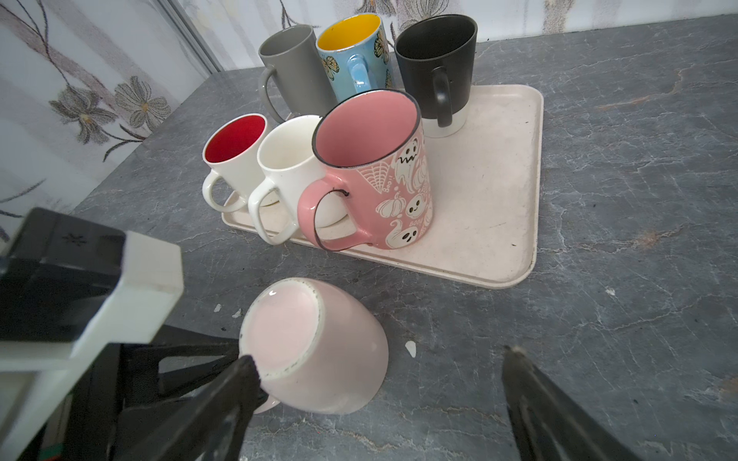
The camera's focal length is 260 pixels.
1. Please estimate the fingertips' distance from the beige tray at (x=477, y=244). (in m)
Measured at the fingertips, my distance to the beige tray at (x=477, y=244) is 0.186 m.
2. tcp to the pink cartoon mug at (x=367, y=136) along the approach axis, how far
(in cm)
Projected onto the approach axis, the distance from the fingertips to the pink cartoon mug at (x=367, y=136) comes to 18.6 cm.
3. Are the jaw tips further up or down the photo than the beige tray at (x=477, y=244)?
In the photo, the jaw tips appear further down.
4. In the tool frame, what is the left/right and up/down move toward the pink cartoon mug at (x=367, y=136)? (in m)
To center the pink cartoon mug at (x=367, y=136) on the tool axis, the gripper moves 0.007 m left and 0.045 m up.
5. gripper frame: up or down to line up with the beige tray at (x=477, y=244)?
In the end effector's frame, pointing straight at the beige tray at (x=477, y=244) requires the gripper to move down.
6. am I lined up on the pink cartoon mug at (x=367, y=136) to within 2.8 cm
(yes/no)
No
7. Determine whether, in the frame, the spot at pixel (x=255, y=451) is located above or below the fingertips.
The spot at pixel (x=255, y=451) appears below the fingertips in the frame.
